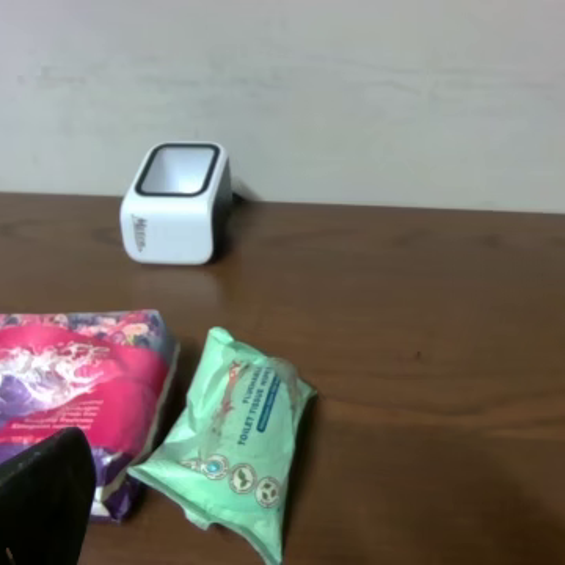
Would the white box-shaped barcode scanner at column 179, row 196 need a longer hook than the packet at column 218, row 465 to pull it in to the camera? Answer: yes
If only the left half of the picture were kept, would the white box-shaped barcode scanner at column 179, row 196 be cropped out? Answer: no
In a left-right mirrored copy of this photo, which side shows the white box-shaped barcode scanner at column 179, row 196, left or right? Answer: right
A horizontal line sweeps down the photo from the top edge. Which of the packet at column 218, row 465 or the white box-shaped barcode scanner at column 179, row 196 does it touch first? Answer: the white box-shaped barcode scanner
